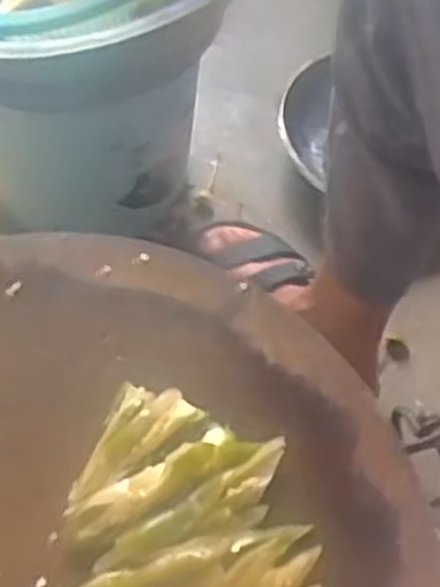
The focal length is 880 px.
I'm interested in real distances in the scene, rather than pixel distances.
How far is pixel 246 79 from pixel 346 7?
492 millimetres

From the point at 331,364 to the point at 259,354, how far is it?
0.117ft

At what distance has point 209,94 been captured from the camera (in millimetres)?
999

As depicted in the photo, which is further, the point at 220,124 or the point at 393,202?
the point at 220,124

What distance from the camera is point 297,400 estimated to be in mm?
426

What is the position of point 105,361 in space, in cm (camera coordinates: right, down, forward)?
(-5.6, 3.3, 43.2)

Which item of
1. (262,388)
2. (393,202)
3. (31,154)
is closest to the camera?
(262,388)

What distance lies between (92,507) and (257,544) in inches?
2.86

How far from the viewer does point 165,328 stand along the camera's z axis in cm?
43.7

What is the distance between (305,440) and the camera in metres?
0.418

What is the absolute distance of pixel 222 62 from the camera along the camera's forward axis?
994mm

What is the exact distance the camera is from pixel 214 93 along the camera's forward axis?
1.000 meters

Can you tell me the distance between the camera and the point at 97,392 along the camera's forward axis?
0.426 m

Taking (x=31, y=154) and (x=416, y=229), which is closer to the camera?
(x=416, y=229)

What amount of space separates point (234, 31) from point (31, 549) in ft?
2.375

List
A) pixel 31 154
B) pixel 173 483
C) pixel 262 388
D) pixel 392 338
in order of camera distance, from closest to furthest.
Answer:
1. pixel 173 483
2. pixel 262 388
3. pixel 31 154
4. pixel 392 338

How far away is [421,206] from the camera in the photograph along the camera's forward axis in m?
0.576

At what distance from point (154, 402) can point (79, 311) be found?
0.070m

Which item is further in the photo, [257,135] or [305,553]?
[257,135]

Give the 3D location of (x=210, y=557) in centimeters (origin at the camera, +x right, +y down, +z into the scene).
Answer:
(-0.4, 10.9, 37.2)

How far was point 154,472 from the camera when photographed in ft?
1.273

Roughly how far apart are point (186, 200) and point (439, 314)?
281mm

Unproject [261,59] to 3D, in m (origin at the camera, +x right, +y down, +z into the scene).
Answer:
(0.048, -0.270, 0.999)
